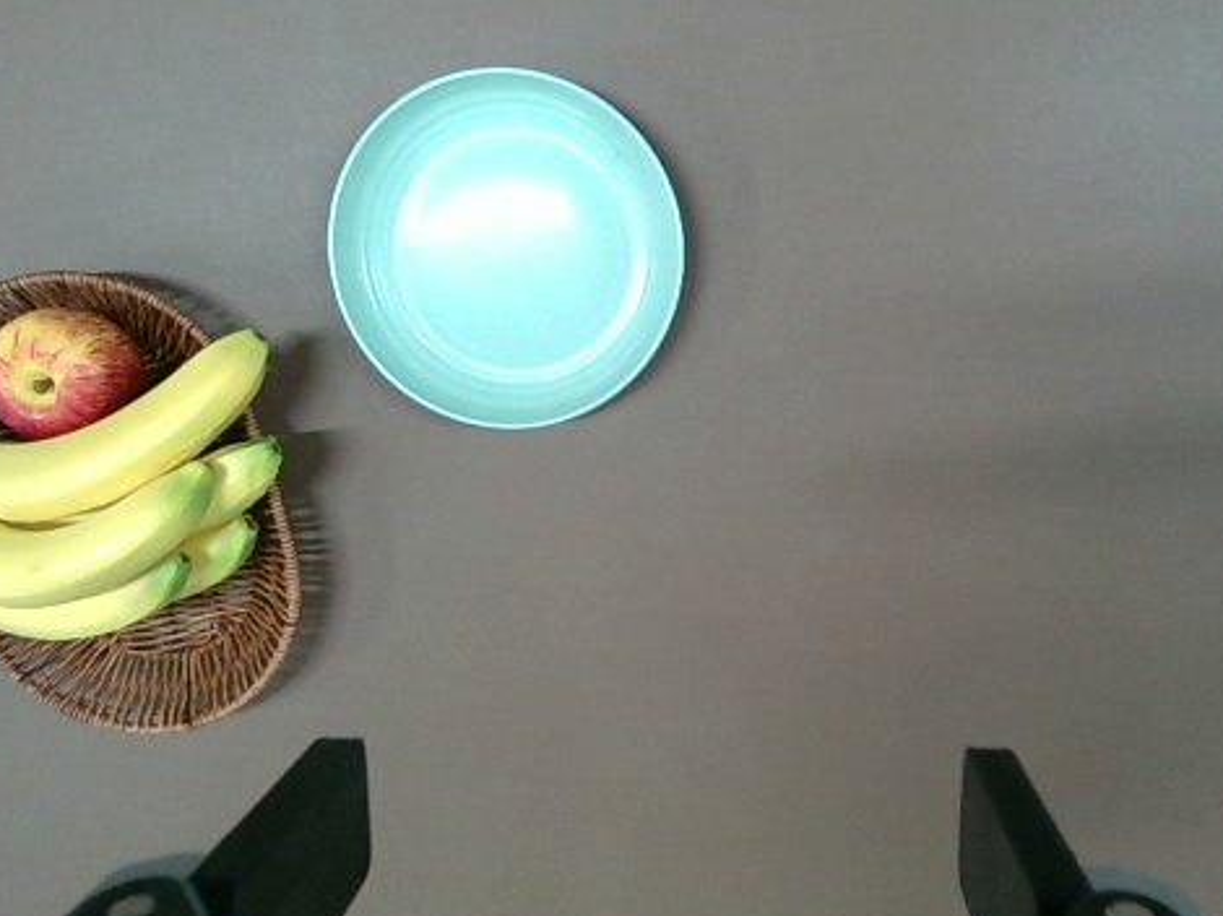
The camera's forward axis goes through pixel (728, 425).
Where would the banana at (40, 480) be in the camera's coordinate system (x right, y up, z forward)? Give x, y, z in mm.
[-358, -29, 519]
